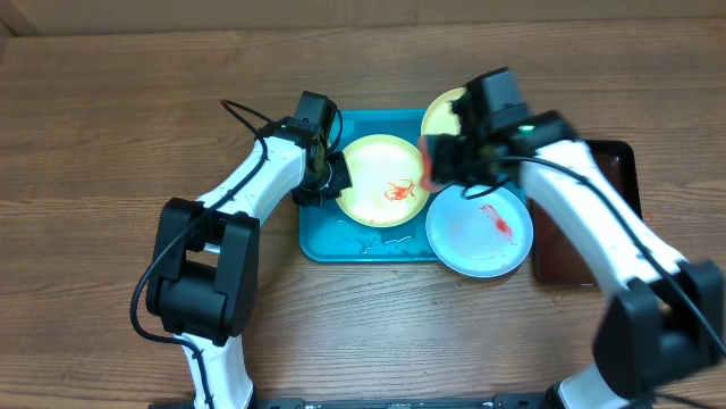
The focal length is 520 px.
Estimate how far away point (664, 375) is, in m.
0.45
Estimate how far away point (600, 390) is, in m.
0.57
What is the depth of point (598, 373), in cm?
55.7
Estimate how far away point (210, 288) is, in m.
0.50
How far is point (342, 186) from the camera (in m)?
0.84
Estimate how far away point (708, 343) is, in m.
0.45
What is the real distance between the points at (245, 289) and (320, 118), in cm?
32.1
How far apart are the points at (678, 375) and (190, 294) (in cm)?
45.2
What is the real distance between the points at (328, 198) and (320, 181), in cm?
7.0
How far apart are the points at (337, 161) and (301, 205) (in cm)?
9.3
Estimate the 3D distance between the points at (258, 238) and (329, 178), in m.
0.32
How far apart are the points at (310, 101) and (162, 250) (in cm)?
33.6
